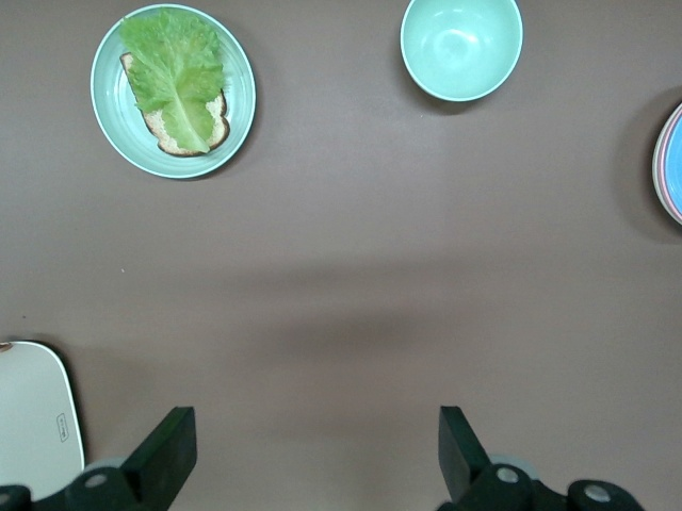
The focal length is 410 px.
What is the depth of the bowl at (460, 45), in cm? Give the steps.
Physical size ~ 13.3 cm
Edges: (402, 50), (520, 50)
Apparent size = 520 - 402 = 118 px
Depth = focal length * physical size / apparent size = 410 * 13.3 / 118 = 46.2 cm
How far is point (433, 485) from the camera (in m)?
0.610
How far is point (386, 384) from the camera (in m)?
0.582
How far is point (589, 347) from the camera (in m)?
0.570
